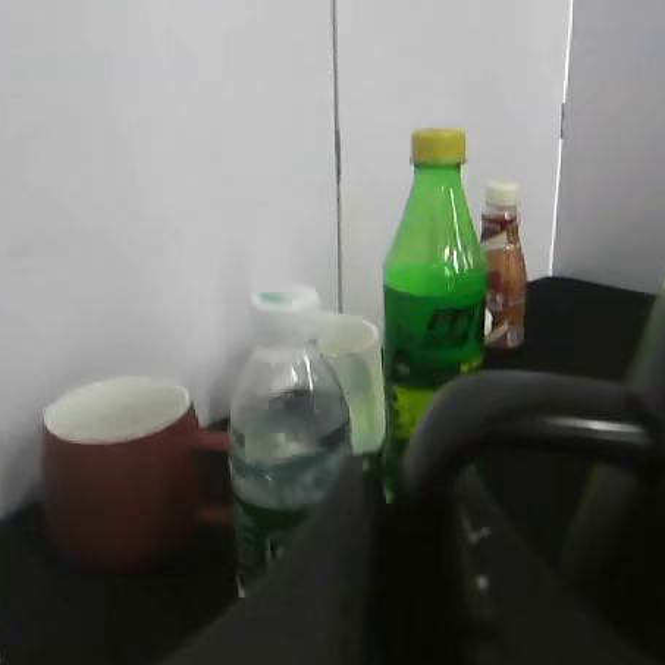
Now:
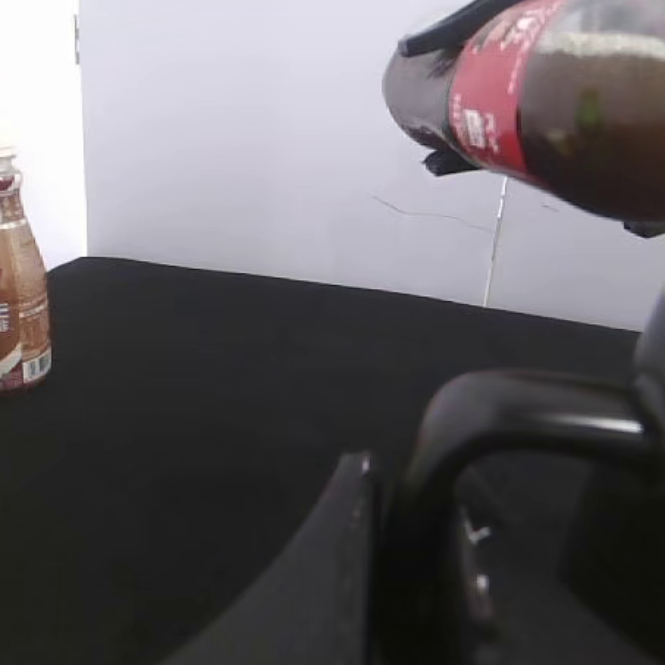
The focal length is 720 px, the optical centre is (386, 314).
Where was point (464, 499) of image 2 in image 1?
on the gripper
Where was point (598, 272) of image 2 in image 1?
out of view
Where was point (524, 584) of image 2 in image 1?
on the gripper
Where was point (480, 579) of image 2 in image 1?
on the gripper
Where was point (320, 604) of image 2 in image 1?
on the gripper
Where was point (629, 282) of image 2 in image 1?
out of view
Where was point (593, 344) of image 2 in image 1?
out of view
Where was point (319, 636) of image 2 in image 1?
on the gripper
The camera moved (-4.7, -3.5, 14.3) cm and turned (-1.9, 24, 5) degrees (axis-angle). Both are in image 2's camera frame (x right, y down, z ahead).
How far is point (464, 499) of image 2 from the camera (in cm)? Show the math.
Same point in image 1: it moves with the camera, so can't triangulate
Depth ~ 9.7 cm
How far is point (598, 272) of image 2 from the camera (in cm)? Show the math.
Same point in image 1: out of view, so can't triangulate
Depth ~ 70.3 cm
